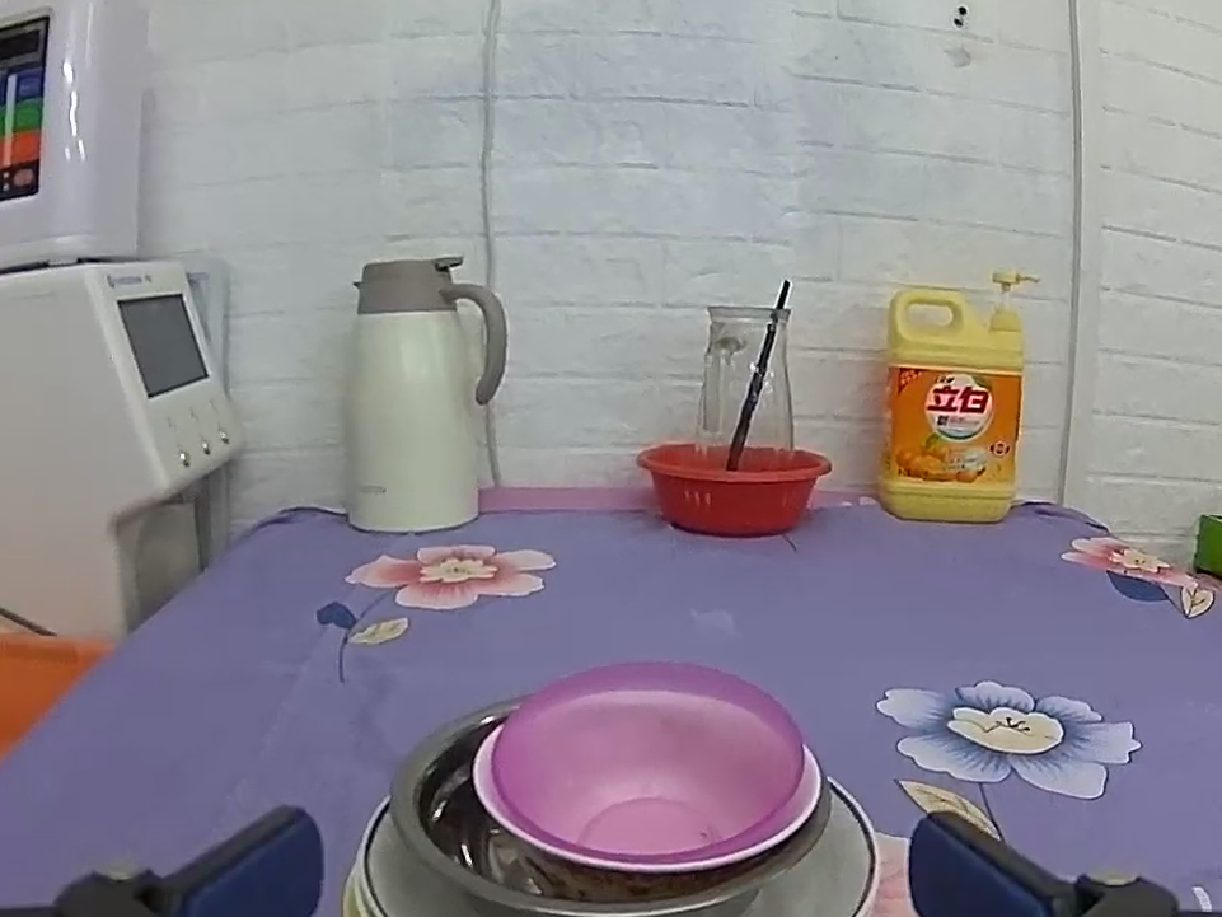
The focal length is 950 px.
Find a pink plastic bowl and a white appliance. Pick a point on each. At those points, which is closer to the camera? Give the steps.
Pink plastic bowl: pixel (647, 763), depth ~ 33.3 cm
White appliance: pixel (5, 458), depth ~ 71.9 cm
Depths: 33.3 < 71.9
Answer: pink plastic bowl
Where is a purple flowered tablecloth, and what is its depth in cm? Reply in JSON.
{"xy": [857, 623], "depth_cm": 63.9}
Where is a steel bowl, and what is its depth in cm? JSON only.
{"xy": [463, 840], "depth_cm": 28.3}
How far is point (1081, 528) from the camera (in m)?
0.92
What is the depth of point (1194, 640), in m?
0.59
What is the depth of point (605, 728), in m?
0.34
